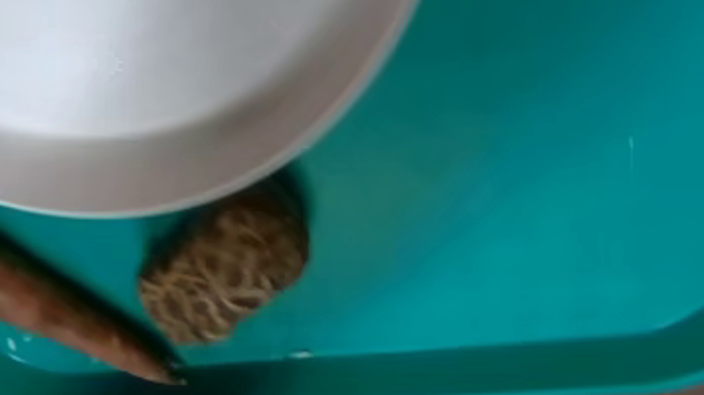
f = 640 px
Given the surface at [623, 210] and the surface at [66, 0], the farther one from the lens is the surface at [623, 210].
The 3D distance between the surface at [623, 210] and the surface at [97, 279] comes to 172 mm.
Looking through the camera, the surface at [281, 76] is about 169 mm away.
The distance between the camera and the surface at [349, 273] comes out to 216 mm.
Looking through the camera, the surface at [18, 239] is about 208 mm away.
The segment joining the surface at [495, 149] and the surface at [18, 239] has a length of 158 mm.
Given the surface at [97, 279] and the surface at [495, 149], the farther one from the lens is the surface at [97, 279].
